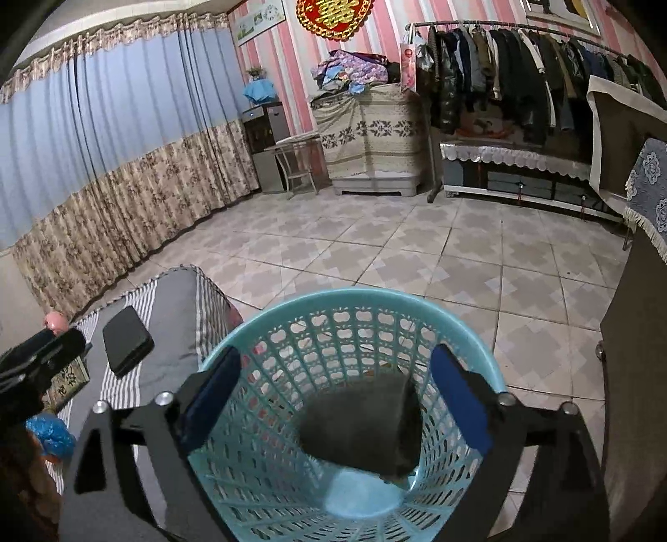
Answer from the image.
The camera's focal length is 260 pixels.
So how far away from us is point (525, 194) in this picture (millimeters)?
1349 mm.
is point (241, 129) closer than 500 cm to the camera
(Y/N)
Y.
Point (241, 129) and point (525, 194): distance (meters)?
2.898 m.
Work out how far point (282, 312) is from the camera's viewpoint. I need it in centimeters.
25.1 cm.
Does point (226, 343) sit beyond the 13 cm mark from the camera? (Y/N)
Y.
